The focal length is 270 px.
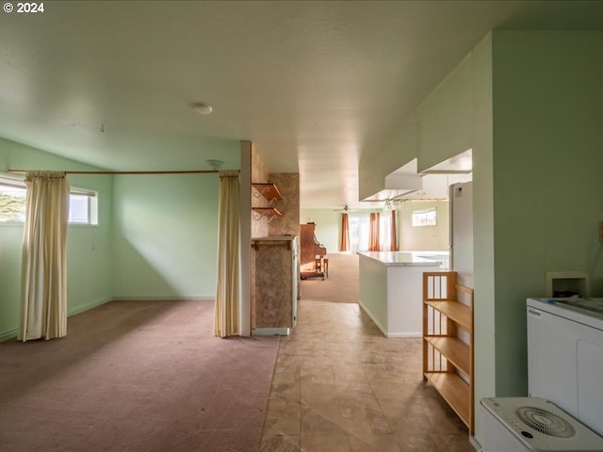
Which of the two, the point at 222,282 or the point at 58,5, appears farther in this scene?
the point at 222,282

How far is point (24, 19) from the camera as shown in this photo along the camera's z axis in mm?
1288

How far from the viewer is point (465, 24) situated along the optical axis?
51.7 inches

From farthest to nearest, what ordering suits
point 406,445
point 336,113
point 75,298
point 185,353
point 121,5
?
point 75,298 > point 185,353 > point 336,113 > point 406,445 > point 121,5

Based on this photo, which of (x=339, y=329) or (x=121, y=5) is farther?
(x=339, y=329)

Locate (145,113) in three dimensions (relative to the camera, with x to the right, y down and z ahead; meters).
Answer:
(-1.35, -0.97, 2.35)

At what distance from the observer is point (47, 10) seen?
1.23m

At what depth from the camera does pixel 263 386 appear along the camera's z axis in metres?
2.20

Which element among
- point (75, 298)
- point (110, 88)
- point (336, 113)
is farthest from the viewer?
point (75, 298)

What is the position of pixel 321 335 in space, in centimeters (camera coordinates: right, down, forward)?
(24, 132, 327)

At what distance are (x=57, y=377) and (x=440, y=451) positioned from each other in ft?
9.89

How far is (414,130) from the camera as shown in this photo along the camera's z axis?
7.61 feet

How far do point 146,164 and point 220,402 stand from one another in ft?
12.1

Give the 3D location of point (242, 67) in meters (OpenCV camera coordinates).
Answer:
(-0.36, -0.97, 1.67)

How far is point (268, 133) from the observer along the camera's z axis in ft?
9.36

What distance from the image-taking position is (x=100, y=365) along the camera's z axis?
2551mm

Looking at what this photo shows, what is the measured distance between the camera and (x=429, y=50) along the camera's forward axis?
4.92 ft

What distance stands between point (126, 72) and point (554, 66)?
95.5 inches

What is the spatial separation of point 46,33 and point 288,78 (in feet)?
4.17

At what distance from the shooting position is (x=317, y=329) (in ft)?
11.4

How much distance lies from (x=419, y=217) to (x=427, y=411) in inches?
297

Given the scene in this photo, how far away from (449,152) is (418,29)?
29.7 inches
